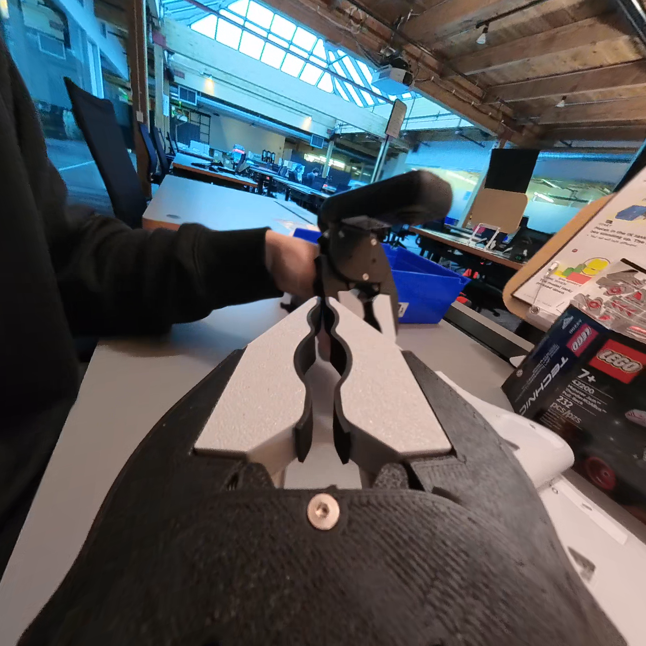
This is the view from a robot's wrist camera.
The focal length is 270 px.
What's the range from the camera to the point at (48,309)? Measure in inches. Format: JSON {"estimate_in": 7.1}
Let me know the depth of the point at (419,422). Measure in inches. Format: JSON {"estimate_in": 2.8}
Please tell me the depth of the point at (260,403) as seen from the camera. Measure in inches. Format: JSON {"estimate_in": 3.0}
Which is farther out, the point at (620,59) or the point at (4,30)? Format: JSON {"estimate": "point at (620,59)"}
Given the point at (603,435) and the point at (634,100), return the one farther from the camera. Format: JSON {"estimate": "point at (634,100)"}
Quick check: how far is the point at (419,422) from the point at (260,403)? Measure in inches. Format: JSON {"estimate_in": 1.7}
